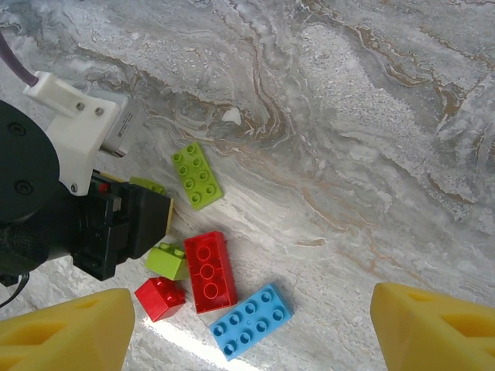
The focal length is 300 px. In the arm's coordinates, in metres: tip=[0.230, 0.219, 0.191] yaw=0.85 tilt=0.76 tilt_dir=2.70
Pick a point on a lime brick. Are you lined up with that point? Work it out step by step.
Lime brick: at (202, 187)
Spot straight below the gripper: (305, 282)
Offset right in the picture ≈ -0.091 m
Offset up in the picture ≈ 0.089 m
Picture right, in the arm's axes = (cos(yaw), sin(yaw)) = (cos(0.85), sin(0.85)) = (0.660, 0.751)
Picture up, in the arm's axes = (-sin(yaw), cos(yaw)) = (-0.751, 0.660)
Move = offset right × picture right + offset up × picture up = -0.091 × (0.660, 0.751) + 0.089 × (-0.751, 0.660) = (-0.127, -0.010) m
New position = tip + move = (0.230, 0.219) + (-0.127, -0.010) = (0.103, 0.209) m
Distance to move = √((-0.127)² + (-0.010)²) = 0.127 m
Lined up (within 0.02 m)? 0.127 ≥ 0.02, so no
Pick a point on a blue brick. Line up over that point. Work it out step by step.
Blue brick: at (260, 314)
Spot straight below the gripper: (305, 282)
Offset right in the picture ≈ -0.037 m
Offset up in the picture ≈ -0.023 m
Picture right, in the arm's axes = (cos(yaw), sin(yaw)) = (cos(0.85), sin(0.85)) = (0.660, 0.751)
Picture up, in the arm's axes = (-sin(yaw), cos(yaw)) = (-0.751, 0.660)
Move = offset right × picture right + offset up × picture up = -0.037 × (0.660, 0.751) + (-0.023) × (-0.751, 0.660) = (-0.007, -0.043) m
New position = tip + move = (0.230, 0.219) + (-0.007, -0.043) = (0.223, 0.176) m
Distance to move = √((-0.007)² + (-0.043)²) = 0.044 m
Lined up before moving (within 0.02 m)? 0.044 ≥ 0.02, so no
